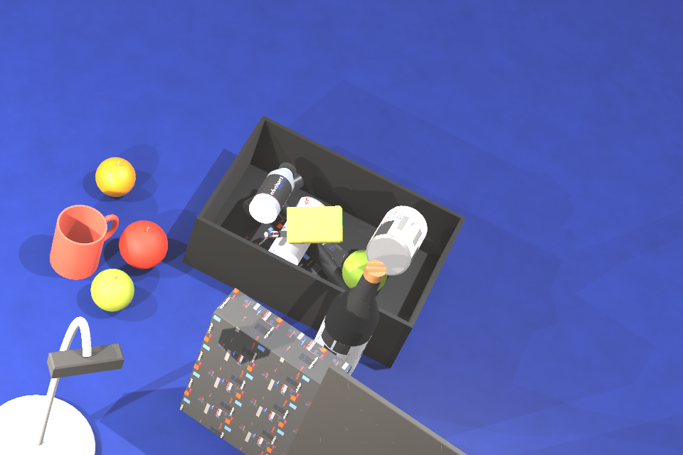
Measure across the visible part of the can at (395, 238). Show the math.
Physical size ≈ 7.1 cm
Opposite edges: (377, 228), (416, 251)
Size in pixels = sqrt((416 - 377)^2 + (251 - 228)^2) = 45 px
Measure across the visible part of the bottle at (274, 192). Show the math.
Physical size ≈ 4.6 cm
Opposite edges: (262, 185), (286, 199)
Size in pixels = sqrt((286 - 262)^2 + (199 - 185)^2) = 28 px
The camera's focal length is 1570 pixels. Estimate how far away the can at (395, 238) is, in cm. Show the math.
Depth = focal length * physical size / size in pixels = 1570 * 7.1 / 45 = 247.7 cm
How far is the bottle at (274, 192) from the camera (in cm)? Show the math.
Depth = focal length * physical size / size in pixels = 1570 * 4.6 / 28 = 257.9 cm
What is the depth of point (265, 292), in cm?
252.5
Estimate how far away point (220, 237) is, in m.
2.473
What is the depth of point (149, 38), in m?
2.833
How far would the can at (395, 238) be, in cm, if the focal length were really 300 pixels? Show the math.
Depth = focal length * physical size / size in pixels = 300 * 7.1 / 45 = 47.3 cm
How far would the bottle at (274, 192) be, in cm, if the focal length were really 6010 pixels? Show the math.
Depth = focal length * physical size / size in pixels = 6010 * 4.6 / 28 = 987.4 cm
